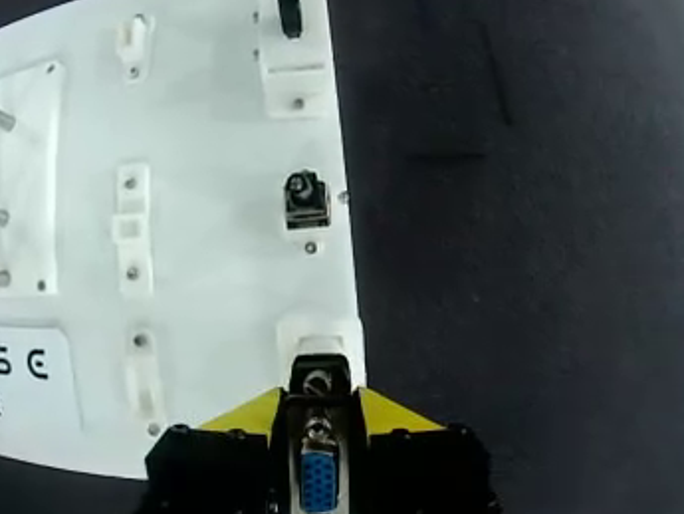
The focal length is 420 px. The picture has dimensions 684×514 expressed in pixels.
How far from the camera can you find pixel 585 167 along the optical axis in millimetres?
193

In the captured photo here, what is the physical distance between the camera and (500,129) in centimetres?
19.0

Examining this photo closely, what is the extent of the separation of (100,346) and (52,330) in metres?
0.028

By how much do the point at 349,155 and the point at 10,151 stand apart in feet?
0.570

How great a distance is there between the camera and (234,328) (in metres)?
0.171

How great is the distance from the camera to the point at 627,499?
19.1cm

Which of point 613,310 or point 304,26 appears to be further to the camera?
point 613,310

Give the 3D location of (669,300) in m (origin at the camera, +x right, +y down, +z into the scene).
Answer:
(0.196, 0.028, 0.195)

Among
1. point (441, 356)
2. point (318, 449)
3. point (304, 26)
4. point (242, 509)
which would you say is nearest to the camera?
point (242, 509)

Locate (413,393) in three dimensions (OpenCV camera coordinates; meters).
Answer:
(0.033, 0.063, 0.184)

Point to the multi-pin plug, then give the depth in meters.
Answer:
(316,485), 0.092 meters

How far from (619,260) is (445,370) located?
115 mm

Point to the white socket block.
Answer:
(320,330)

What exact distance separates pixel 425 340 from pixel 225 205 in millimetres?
106

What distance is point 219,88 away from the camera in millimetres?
173

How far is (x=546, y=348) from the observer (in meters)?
0.189

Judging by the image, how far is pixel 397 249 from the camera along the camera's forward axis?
0.608 feet

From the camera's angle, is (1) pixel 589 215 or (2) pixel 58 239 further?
(1) pixel 589 215

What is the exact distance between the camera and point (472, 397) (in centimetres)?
18.6
